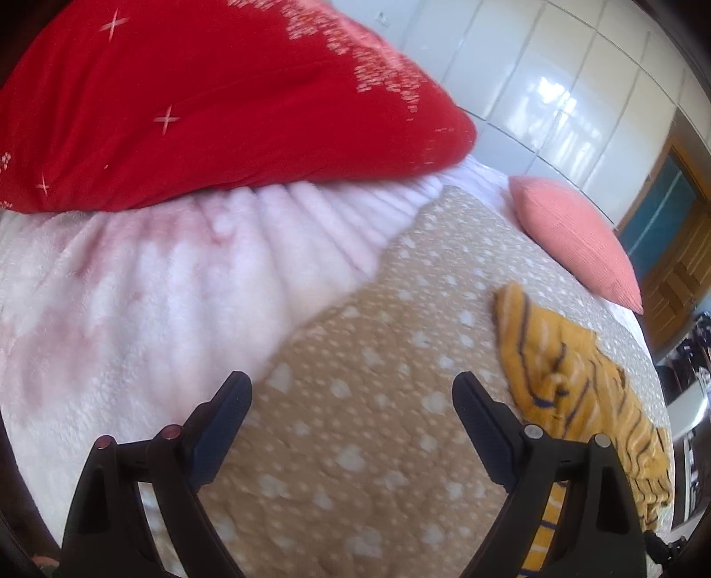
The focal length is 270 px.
(1) What is the distance between the camera and pixel (278,489) in centimetres?
Solution: That's 9.4 cm.
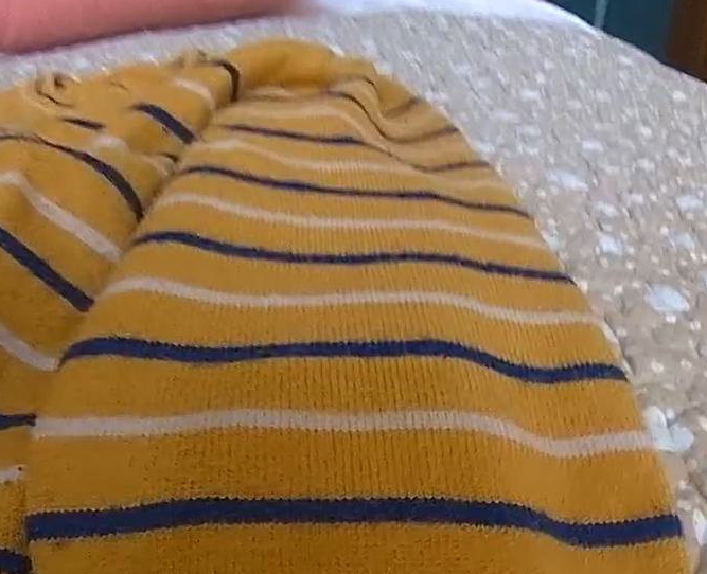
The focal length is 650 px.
(2) What is the distance between the camera and pixel (489,297) in centimetres?
Solution: That's 16.9 cm.
